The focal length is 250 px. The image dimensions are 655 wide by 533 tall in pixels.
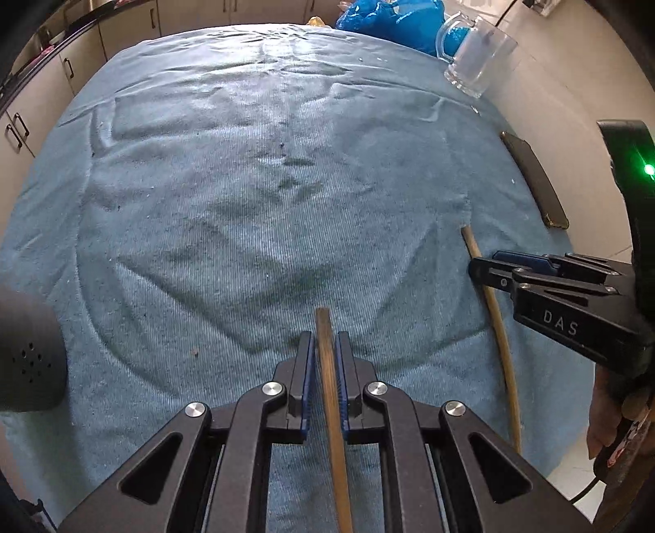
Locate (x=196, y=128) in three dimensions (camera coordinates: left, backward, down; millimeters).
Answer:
(103, -157, -116)

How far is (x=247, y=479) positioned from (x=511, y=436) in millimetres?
210

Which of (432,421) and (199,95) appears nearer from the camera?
(432,421)

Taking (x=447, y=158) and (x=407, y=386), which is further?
(x=447, y=158)

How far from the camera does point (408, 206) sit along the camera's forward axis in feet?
0.567

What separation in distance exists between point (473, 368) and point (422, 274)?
7.7 centimetres

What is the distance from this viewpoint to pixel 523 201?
8.89 inches

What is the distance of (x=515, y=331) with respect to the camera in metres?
0.162

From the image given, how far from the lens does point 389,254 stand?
0.156 metres

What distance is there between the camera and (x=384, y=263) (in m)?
0.153

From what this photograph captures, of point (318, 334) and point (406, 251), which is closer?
point (318, 334)

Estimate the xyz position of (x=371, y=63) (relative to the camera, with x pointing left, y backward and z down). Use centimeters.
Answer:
(-6.3, -25.0, -28.7)

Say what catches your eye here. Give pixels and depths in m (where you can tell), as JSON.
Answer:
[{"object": "blue towel", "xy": [225, 196], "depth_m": 0.144}, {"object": "blue plastic bag", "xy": [389, 20]}, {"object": "clear glass mug", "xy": [475, 53]}]

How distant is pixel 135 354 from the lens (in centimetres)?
10.4

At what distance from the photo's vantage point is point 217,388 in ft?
0.362

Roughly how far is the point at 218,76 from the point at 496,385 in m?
0.378

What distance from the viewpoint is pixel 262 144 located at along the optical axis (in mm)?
164

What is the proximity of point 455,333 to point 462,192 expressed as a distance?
0.423ft
